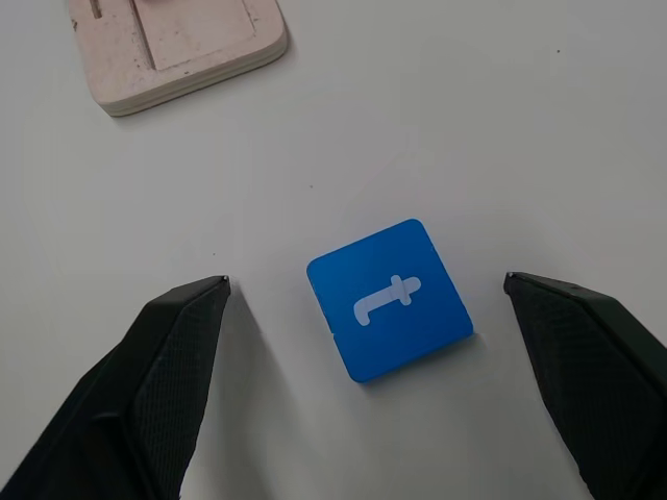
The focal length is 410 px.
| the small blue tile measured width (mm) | 31 |
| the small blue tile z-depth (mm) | 97 |
